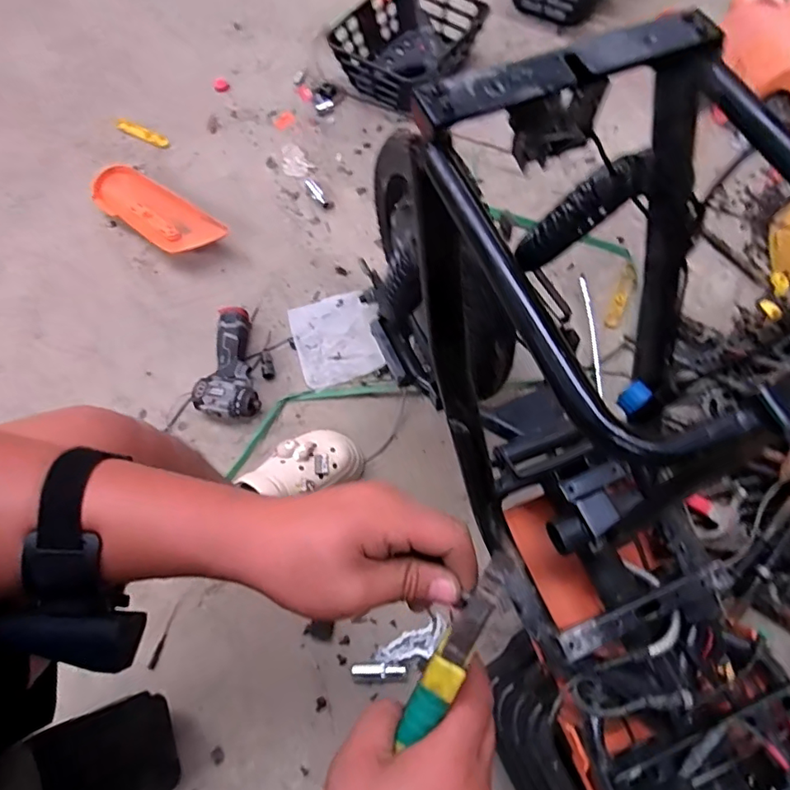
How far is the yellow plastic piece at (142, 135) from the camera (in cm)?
119.5
